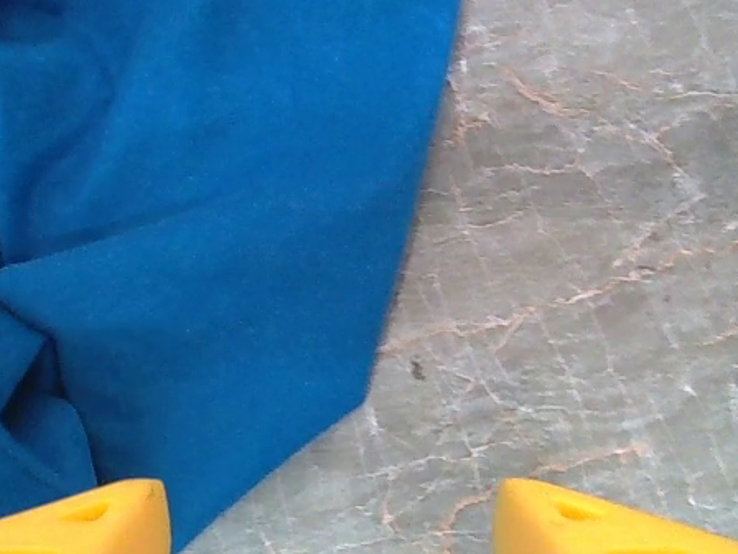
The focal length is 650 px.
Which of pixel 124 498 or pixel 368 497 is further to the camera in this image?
pixel 368 497

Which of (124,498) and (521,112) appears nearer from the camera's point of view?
(124,498)

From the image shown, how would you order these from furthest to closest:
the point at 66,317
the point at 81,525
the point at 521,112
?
the point at 521,112 > the point at 66,317 > the point at 81,525

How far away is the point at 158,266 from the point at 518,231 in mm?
117

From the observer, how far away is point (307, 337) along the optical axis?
0.207m

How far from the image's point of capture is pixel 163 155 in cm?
21.7

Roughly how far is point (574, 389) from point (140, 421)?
138mm

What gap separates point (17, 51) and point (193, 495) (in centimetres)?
15.5

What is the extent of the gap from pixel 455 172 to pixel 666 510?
0.401ft

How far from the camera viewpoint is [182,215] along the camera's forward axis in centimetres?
20.8

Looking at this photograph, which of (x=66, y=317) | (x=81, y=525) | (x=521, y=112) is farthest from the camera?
(x=521, y=112)

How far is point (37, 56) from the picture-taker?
204mm

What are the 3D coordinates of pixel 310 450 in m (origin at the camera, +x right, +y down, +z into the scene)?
(-0.020, 0.058, 0.214)

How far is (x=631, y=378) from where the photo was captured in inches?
7.96

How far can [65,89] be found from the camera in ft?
0.692

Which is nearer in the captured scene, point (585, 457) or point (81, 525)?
point (81, 525)

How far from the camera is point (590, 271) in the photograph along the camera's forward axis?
210mm

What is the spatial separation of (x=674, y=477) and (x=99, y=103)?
22.0cm

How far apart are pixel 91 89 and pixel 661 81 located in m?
0.192

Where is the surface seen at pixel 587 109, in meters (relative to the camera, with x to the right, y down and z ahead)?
(0.073, -0.056, 0.219)

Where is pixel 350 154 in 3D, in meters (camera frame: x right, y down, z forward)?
(-0.006, -0.040, 0.210)

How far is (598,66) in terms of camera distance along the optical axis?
0.724 ft

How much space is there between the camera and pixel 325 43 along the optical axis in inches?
8.57
